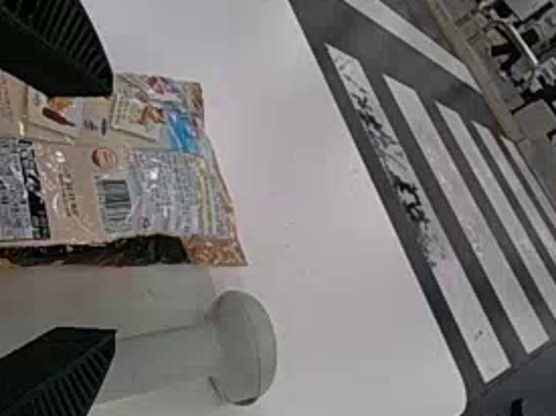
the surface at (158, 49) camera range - 0.449 m
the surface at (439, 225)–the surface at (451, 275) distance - 0.376 m
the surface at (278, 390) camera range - 0.335 m
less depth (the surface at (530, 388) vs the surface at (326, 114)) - the surface at (326, 114)
